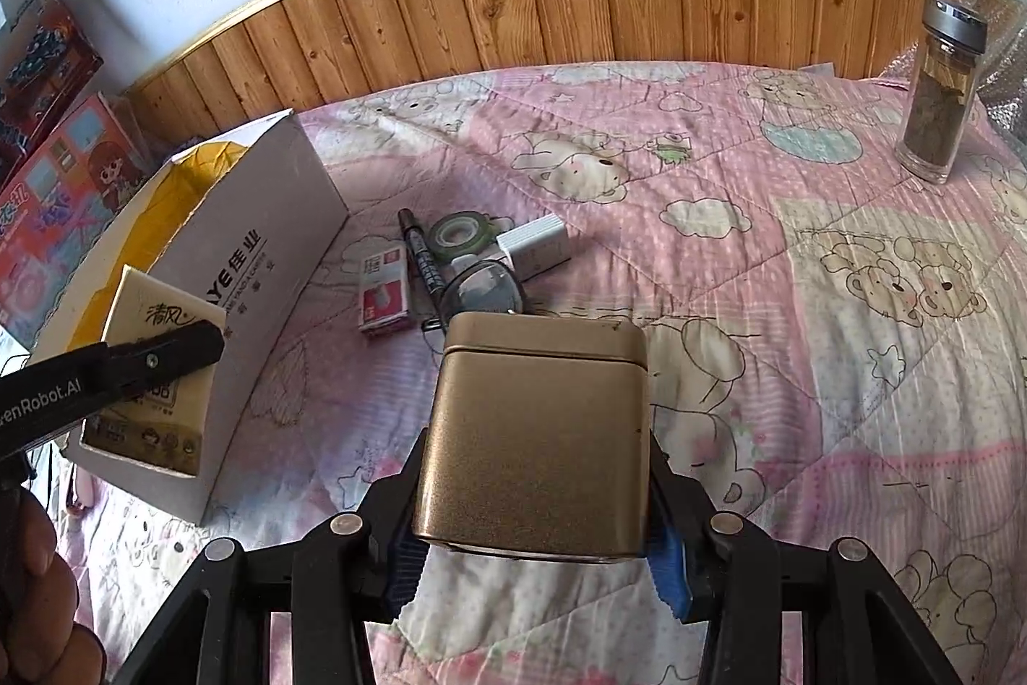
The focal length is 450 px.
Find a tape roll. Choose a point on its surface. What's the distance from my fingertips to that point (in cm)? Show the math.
Where the fingertips would meet: at (538, 446), depth ≈ 12.9 cm
Tape roll: at (465, 232), depth ≈ 32.8 cm
Ahead = object depth − fingertip depth = 32.8 − 12.9 = 19.9 cm
Right of the fingertips ≈ -5.4 cm
Down from the fingertips ≈ -10.5 cm
Total distance = √(ahead² + right² + down²) = √(19.9² + (-5.4)² + (-10.5)²) = 23.1 cm
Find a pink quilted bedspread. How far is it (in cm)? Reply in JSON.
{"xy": [882, 356], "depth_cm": 20.8}
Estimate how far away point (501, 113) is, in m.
0.45
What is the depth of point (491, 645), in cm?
16.2
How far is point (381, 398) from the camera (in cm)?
25.6
